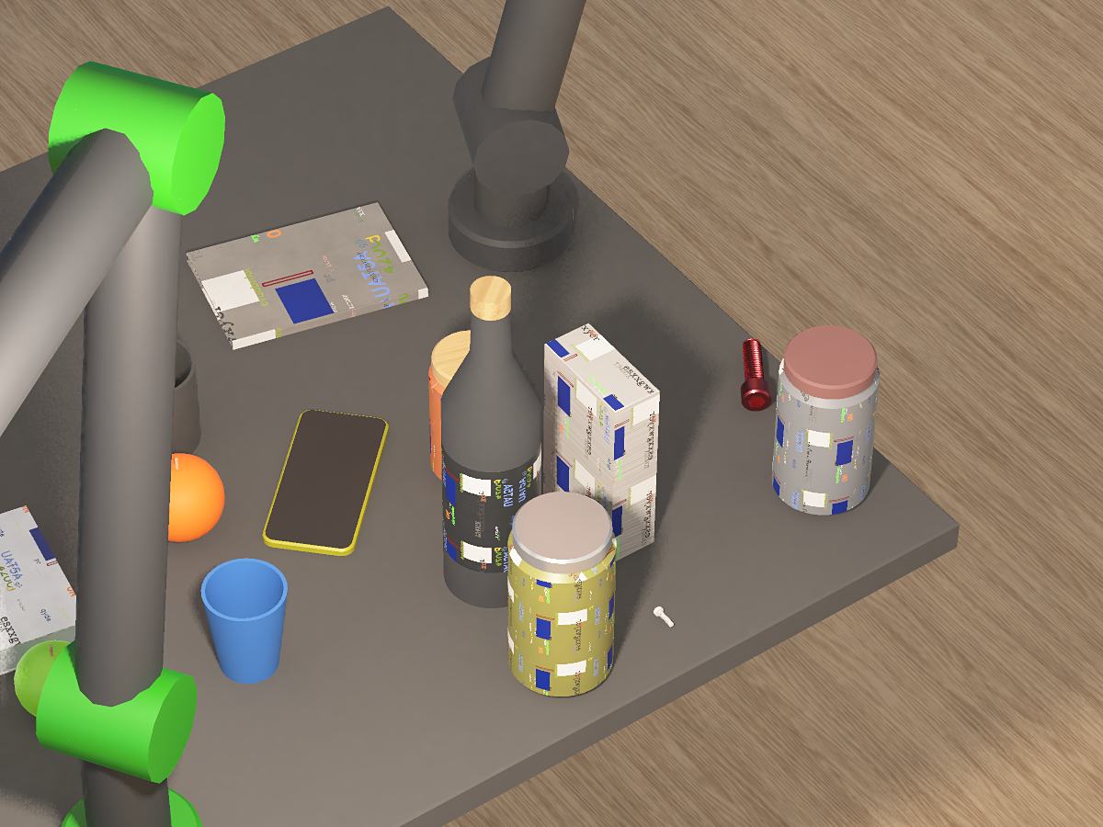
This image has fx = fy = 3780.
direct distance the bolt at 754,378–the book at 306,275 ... 1.3 feet
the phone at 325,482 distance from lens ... 9.9 feet
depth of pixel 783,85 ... 15.9 feet
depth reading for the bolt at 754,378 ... 10.2 feet
